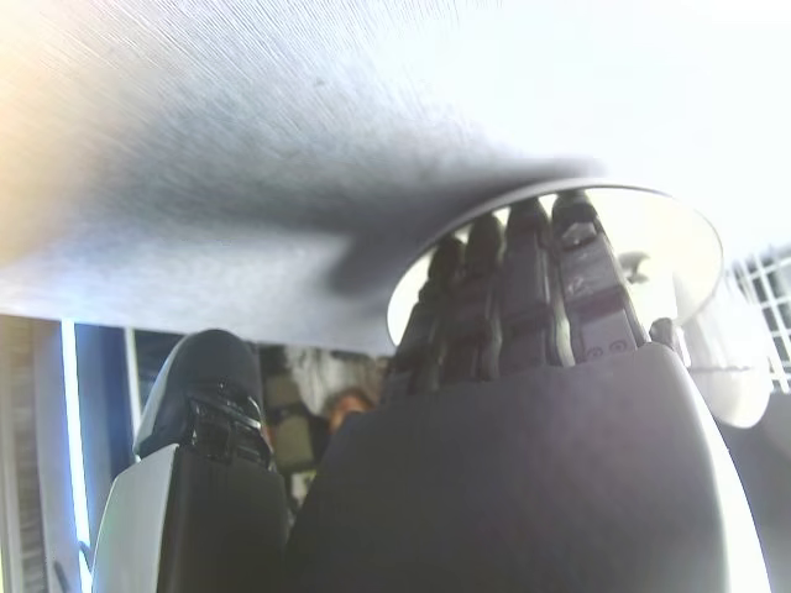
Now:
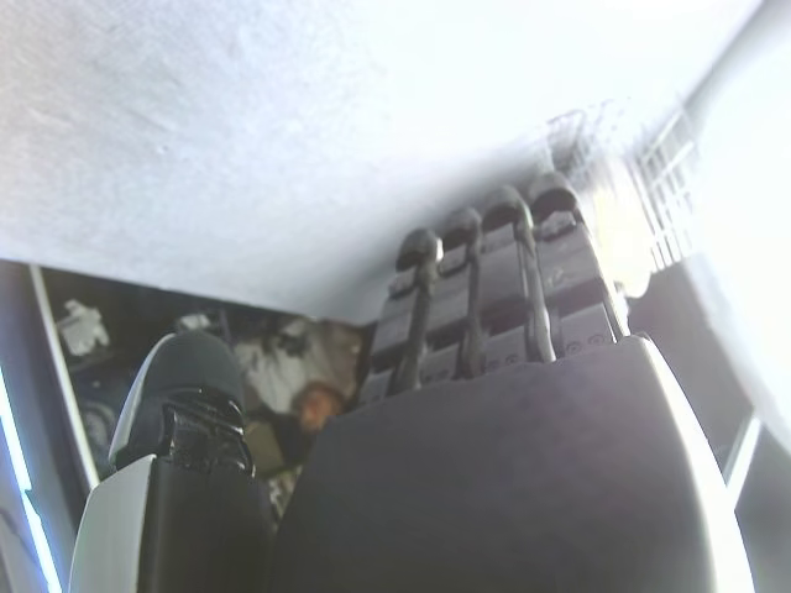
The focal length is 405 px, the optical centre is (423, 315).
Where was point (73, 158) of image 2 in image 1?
[195, 254]
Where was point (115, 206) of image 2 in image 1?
[228, 289]
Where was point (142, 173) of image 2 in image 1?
[268, 267]
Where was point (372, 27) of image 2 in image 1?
[601, 151]
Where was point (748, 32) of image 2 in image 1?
out of view
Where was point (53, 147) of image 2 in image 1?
[176, 245]
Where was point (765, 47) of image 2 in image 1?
out of view
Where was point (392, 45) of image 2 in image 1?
[611, 166]
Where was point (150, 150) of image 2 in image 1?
[285, 250]
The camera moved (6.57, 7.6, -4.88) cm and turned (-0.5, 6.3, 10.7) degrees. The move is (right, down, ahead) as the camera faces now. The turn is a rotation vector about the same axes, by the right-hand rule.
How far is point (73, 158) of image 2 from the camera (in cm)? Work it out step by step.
Same point in image 1: (195, 254)
Lens distortion: small
With the camera's turn undone = (195, 254) rotated by (0.5, -6.3, -10.7) degrees = (124, 297)
Shift in y = 297 - 158 = 139 px
Pixels from centre = 297 - 315 = -18 px
Depth = (focal length * move down - pixels from centre * move ahead) / shift = (405 * 7.6 - (-18) * (-4.88)) / 139 = (3078 - 87.84) / 139 = 2990.16 / 139 = 21.5 cm
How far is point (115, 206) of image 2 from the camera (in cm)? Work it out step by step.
Same point in image 1: (228, 289)
Lens distortion: small
With the camera's turn undone = (228, 289) rotated by (0.5, -6.3, -10.7) degrees = (168, 327)
Shift in y = 327 - 206 = 121 px
Pixels from centre = 327 - 315 = 12 px
Depth = (focal length * move down - pixels from centre * move ahead) / shift = (405 * 7.6 - 12 * (-4.88)) / 121 = (3078 - (-58.56)) / 121 = 3136.56 / 121 = 25.9 cm
